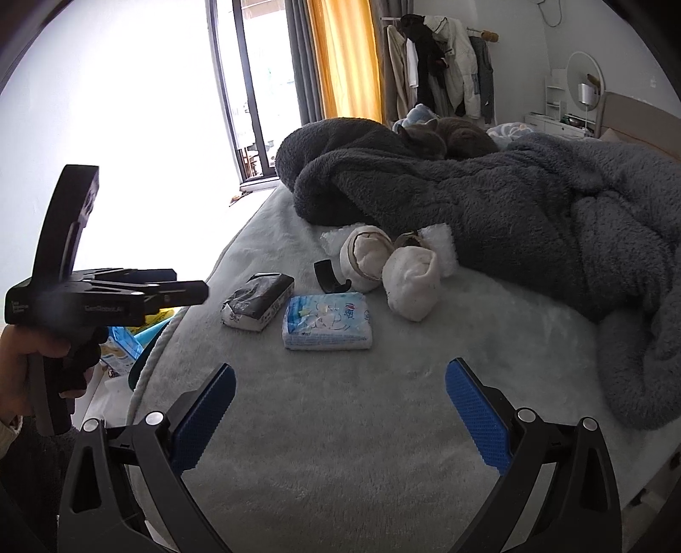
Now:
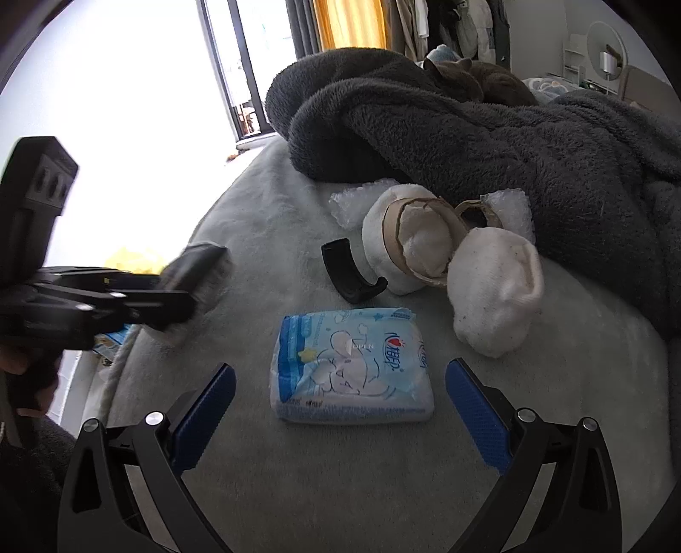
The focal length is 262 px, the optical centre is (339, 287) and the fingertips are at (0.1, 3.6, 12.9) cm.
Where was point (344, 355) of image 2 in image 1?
[323, 312]
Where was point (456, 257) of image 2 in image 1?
[386, 263]
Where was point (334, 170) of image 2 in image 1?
[324, 215]
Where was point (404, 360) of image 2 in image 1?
[356, 315]
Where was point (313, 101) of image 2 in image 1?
[311, 166]
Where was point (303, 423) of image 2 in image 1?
[299, 349]
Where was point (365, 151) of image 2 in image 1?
[346, 203]
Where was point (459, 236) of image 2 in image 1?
[391, 252]
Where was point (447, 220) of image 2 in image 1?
[386, 245]
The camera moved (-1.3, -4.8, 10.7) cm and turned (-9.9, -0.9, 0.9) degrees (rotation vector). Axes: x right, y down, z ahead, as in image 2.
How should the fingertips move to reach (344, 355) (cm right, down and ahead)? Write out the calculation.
In image 1: (323, 312)
Lens distortion: small
Corrected for the turn = (323, 312) rotated by (9.9, 0.9, -0.9) degrees = (327, 267)
Shift in y = 267 - 355 = -88 px
Pixels from centre = 267 - 287 = -20 px
Depth = (focal length · move down - pixels from centre · move ahead) / shift = (262 · (-4.8) - (-20) · 10.7) / (-88) = (-1257.6 - (-214)) / (-88) = -1043.6 / (-88) = 11.9 cm
Right of the camera = (x - centre x) · depth / focal length = (344 - 339) · 11.9 / 262 = 0.2 cm
Down from the camera = (y - centre y) · depth / focal length = (355 - 287) · 11.9 / 262 = 3.1 cm
From the fingertips = (right, down, depth) - fingertips = (0.2, 3.1, 11.9) - (0.1, 3.6, 12.9) = (0.1, -0.5, -1.0) cm
Between the fingers? yes
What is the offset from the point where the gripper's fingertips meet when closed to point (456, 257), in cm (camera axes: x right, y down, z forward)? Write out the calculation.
In image 1: (386, 263)
Lens distortion: too large to triangulate
Estimated depth ≈ 12.3 cm
Right of the camera ≈ 5.9 cm
Down from the camera ≈ -1.5 cm
From the fingertips = (right, down, depth) - fingertips = (5.9, -1.5, 12.3) - (0.1, 3.6, 12.9) = (5.8, -5.1, -0.6) cm
Between the fingers? no
